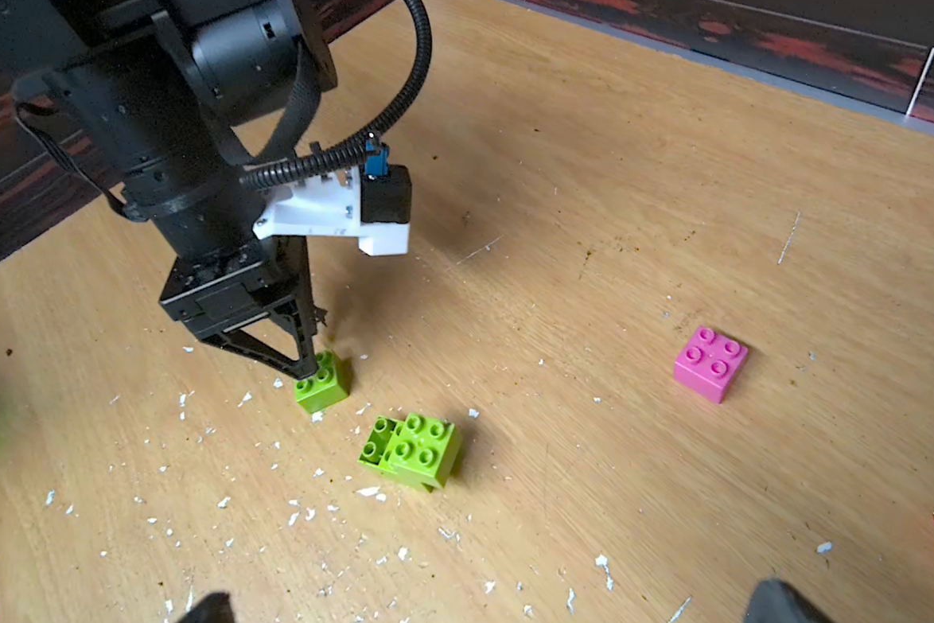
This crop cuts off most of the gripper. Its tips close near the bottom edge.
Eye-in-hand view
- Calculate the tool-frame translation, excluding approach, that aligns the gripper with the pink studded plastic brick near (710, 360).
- right by 136mm, then down by 81mm
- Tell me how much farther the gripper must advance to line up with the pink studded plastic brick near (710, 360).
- approximately 214mm
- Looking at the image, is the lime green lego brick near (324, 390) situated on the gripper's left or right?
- left
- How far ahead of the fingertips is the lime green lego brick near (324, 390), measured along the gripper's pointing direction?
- approximately 252mm
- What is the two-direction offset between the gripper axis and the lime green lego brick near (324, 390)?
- left by 113mm, then down by 128mm
